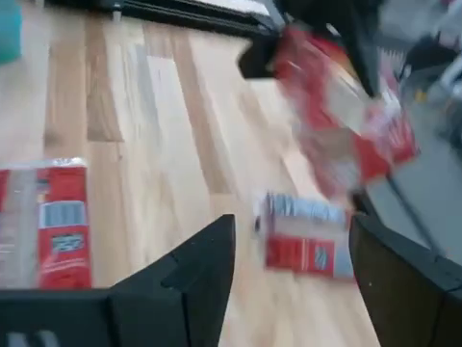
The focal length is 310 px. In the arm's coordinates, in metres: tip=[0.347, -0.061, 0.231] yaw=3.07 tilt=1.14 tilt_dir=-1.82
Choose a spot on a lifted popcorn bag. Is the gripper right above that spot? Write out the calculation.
Lifted popcorn bag: pixel (343, 115)
Where the gripper would land: below the image
Error right in the image ≈ 0.066 m
Error up in the image ≈ 0.140 m
Image right, in the arm's axes = (cos(yaw), sin(yaw)) = (cos(3.07), sin(3.07)) = (-0.997, 0.072)
Image up, in the arm's axes = (-sin(yaw), cos(yaw)) = (-0.072, -0.997)
Move = error right × image right + error up × image up = 0.066 × (-0.997, 0.072) + 0.140 × (-0.072, -0.997) = (-0.076, -0.135) m
Goal = tip + move = (0.347, -0.061) + (-0.076, -0.135) = (0.271, -0.196) m
Length of the move = √((-0.076)² + (-0.135)²) = 0.155 m
Lined up (within 0.02 m)? 0.155 ≥ 0.02, so no
